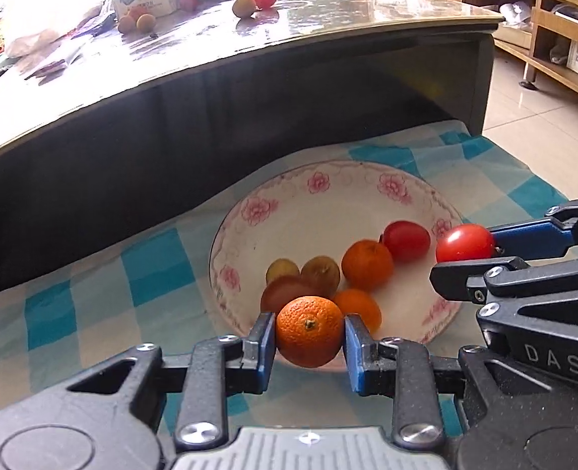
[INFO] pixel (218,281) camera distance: 0.243 m
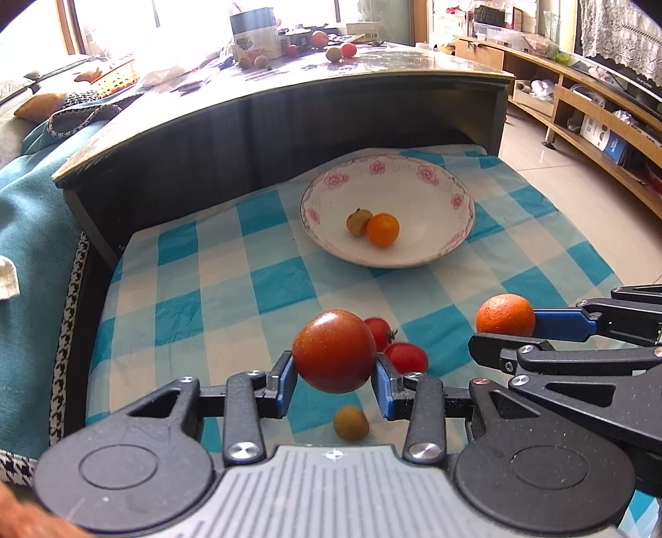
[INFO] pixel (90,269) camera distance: 0.318 m
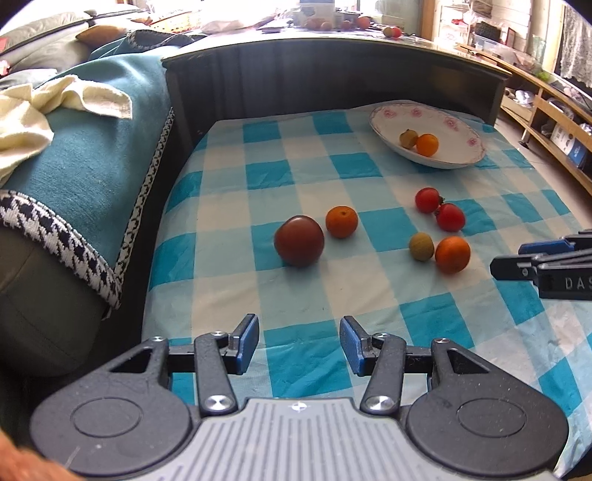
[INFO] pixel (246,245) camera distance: 0.249 m
